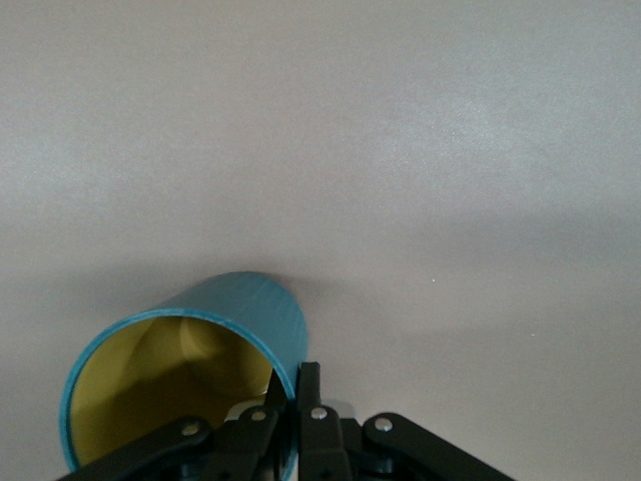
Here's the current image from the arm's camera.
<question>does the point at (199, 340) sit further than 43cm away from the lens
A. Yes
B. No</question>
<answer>B. No</answer>
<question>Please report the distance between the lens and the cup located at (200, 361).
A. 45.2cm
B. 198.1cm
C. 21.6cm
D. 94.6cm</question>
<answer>C. 21.6cm</answer>
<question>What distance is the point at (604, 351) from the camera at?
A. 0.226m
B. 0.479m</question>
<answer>A. 0.226m</answer>
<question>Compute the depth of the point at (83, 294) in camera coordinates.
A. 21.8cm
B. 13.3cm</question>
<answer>A. 21.8cm</answer>
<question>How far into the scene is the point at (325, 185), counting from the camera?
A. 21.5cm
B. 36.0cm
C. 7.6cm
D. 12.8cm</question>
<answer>A. 21.5cm</answer>
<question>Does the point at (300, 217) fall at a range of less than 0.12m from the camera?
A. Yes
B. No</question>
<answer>B. No</answer>
